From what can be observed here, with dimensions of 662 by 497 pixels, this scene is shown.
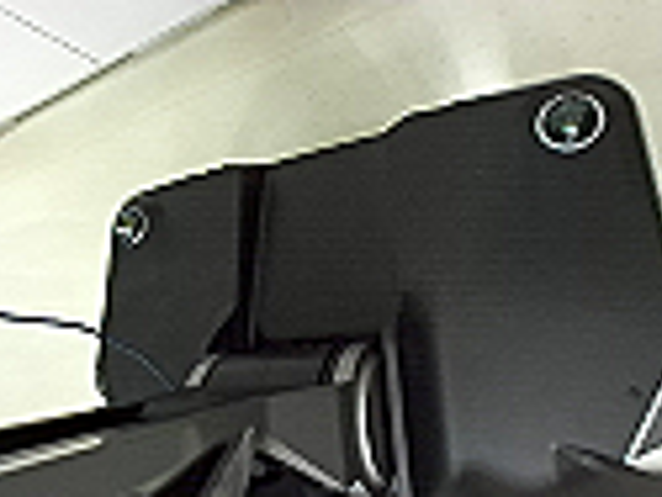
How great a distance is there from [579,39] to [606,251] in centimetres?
45.2

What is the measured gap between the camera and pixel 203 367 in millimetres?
448

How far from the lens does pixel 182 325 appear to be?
1.903 ft

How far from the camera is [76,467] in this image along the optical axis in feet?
0.68

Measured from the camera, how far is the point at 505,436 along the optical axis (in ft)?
1.30

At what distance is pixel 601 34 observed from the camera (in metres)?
0.68

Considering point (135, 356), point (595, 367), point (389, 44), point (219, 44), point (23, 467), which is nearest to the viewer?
point (23, 467)

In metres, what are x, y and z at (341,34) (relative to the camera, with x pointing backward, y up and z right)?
(-0.868, 0.391, 0.020)

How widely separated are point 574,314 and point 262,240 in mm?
358

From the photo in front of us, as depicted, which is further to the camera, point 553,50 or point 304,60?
point 304,60

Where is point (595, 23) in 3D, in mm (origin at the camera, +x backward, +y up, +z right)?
(-688, 328, 386)

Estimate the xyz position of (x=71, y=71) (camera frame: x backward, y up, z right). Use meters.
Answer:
(-1.008, 0.373, -0.543)

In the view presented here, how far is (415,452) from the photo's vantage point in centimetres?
41.3

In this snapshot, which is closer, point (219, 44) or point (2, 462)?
point (2, 462)

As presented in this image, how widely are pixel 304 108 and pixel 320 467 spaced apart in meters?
0.69

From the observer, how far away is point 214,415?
27.2 centimetres

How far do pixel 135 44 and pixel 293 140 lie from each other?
0.39 meters

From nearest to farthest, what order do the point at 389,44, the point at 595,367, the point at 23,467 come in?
the point at 23,467, the point at 595,367, the point at 389,44

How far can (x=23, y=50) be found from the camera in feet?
3.06

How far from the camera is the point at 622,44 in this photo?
668 millimetres

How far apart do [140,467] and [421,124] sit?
1.278 feet

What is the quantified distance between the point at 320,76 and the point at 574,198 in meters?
0.59

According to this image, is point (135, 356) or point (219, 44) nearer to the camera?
point (135, 356)
